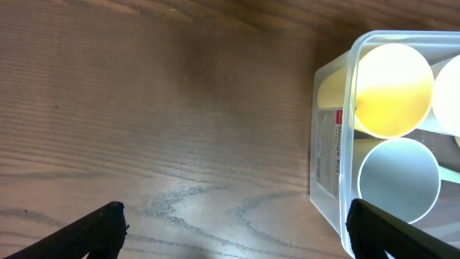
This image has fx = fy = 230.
| end effector to the container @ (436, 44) axial | 0.13 metres. |
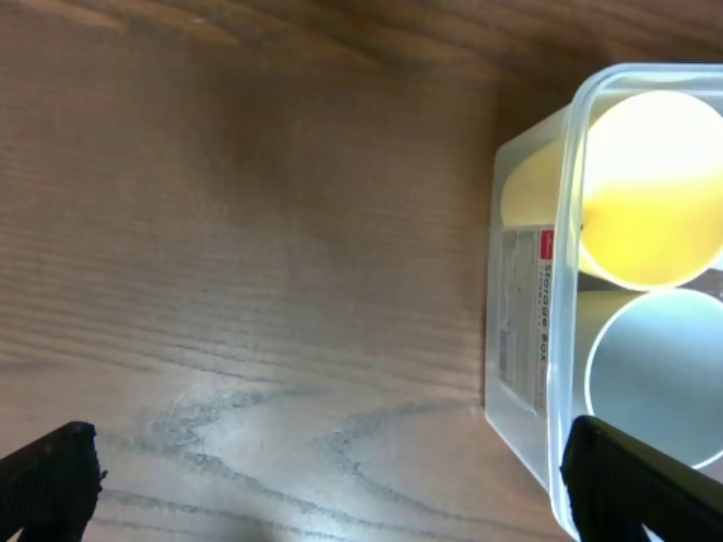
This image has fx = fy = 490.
| end effector to the yellow cup @ (665, 155) axial | 0.14 metres. |
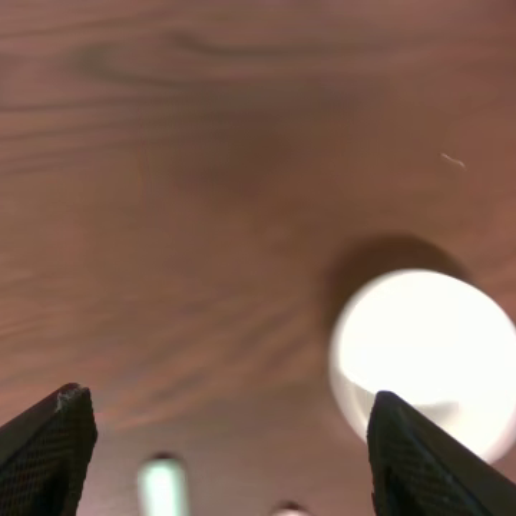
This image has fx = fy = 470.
| end effector to the white cup axial | 0.21 metres. |
